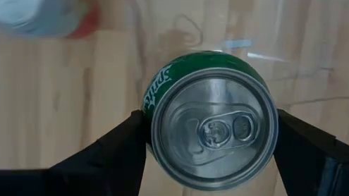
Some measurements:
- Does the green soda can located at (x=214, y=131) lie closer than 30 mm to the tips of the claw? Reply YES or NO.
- YES
